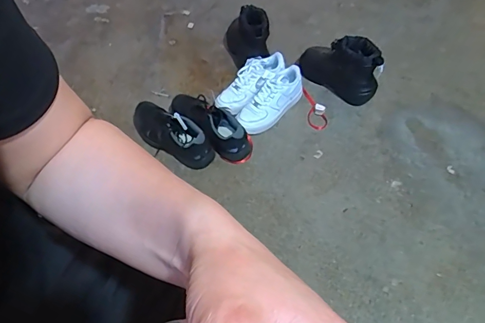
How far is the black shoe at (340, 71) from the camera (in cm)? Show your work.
Opposite edges: (296, 63), (383, 63)
Real size parallel to the image plane ≈ 26.5 cm
Apparent size = 383 - 296 = 87 px
Focal length ≈ 390 px
Depth = focal length × real size / apparent size = 390 × 26.5 / 87 = 118.8 cm
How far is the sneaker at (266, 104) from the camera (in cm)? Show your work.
Opposite edges: (300, 72), (245, 129)
Real size parallel to the image plane ≈ 24.0 cm
Apparent size = √((300 - 245)² + (129 - 72)²) = 79 px
Depth = focal length × real size / apparent size = 390 × 24.0 / 79 = 118.5 cm
